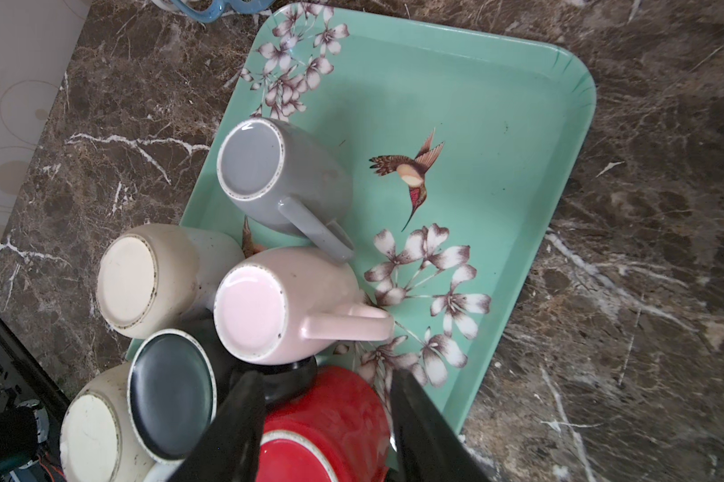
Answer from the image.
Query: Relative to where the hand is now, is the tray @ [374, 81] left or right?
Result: Right.
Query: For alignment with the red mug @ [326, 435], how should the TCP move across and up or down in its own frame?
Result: 0.1 cm left, 9.6 cm down.
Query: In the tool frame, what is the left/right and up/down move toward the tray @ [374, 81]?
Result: 4.2 cm right, 6.9 cm up.
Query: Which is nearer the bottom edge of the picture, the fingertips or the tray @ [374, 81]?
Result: The fingertips.
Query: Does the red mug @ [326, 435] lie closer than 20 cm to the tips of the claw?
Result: Yes.
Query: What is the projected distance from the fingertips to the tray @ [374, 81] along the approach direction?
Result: 24.3 cm.
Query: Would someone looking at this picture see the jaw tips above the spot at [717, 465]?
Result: Yes.
